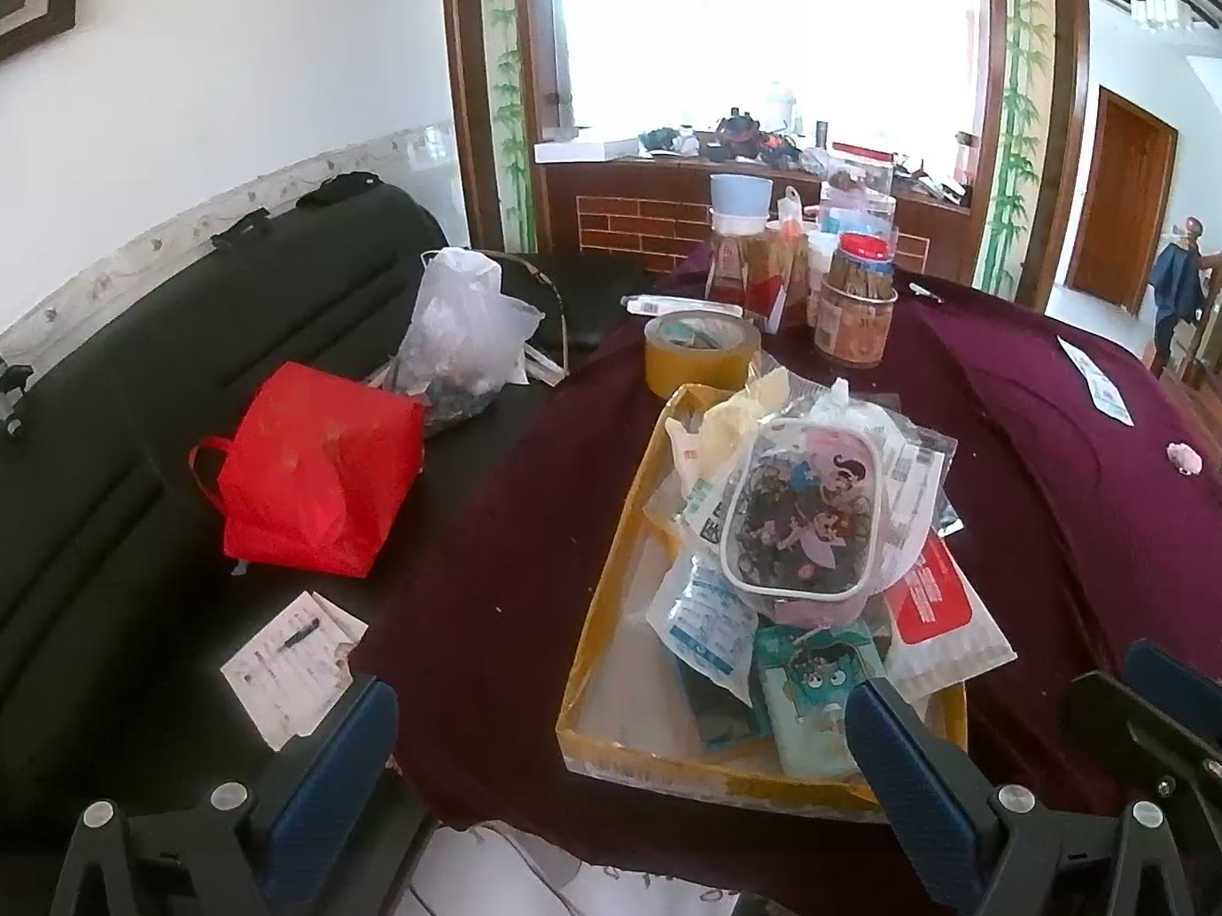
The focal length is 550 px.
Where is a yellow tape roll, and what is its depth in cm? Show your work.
Position in the image: (672, 348)
Edges: (645, 355), (752, 355)
Span in pixels = 752 - 645 = 107 px
Real span: about 9.5 cm
Distance from the camera = focal length * real span / span in pixels = 550 * 9.5 / 107 = 48.8 cm
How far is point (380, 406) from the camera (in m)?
0.777
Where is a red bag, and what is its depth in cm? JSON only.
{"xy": [322, 456], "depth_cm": 68.7}
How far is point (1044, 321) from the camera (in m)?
0.671
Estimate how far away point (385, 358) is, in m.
1.131
